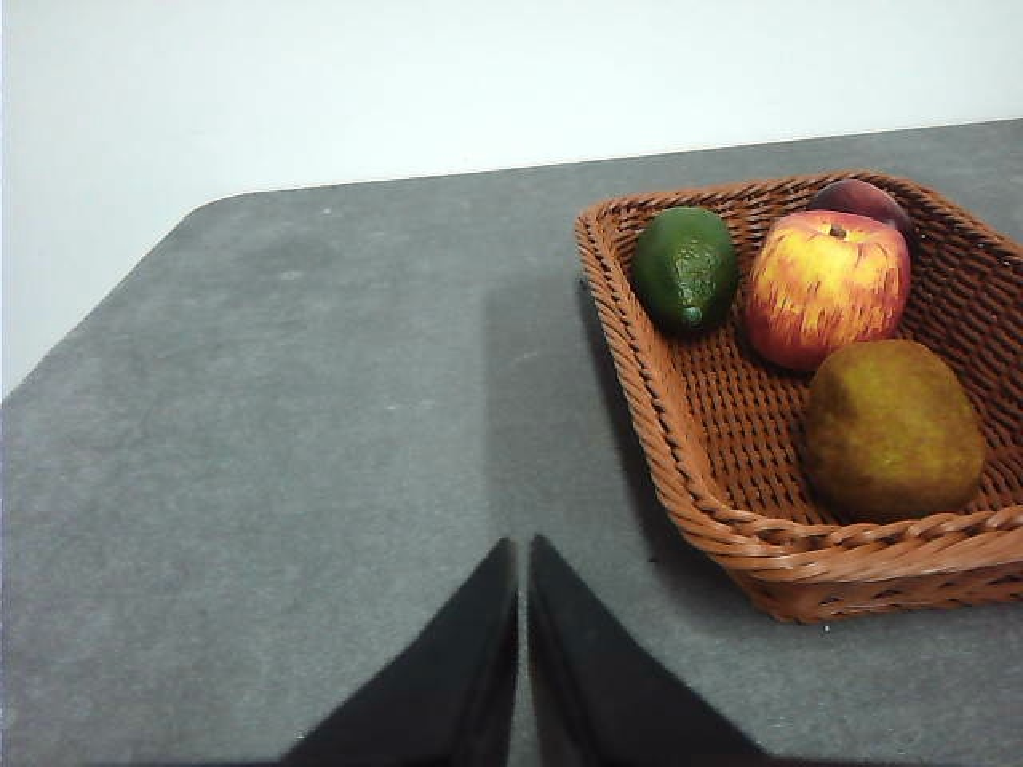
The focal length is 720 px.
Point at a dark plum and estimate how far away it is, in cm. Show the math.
Pixel: (865, 198)
Edge pixels: (819, 190), (908, 216)
Size in pixels = sqrt((908 - 819)^2 + (216 - 190)^2) = 93 px
Actual size: about 4.5 cm
Depth = focal length * actual size / size in pixels = 720 * 4.5 / 93 = 34.8 cm
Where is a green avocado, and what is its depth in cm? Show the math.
Pixel: (688, 262)
Edge pixels: (632, 272), (739, 272)
Size in pixels = 739 - 632 = 107 px
Actual size: about 5.4 cm
Depth = focal length * actual size / size in pixels = 720 * 5.4 / 107 = 36.3 cm
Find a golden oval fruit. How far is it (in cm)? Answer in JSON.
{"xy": [892, 430], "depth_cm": 24.6}
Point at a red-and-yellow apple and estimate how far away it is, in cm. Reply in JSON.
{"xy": [825, 290], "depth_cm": 31.0}
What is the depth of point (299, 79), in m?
0.649
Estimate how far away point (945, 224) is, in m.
0.370
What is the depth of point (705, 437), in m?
0.317
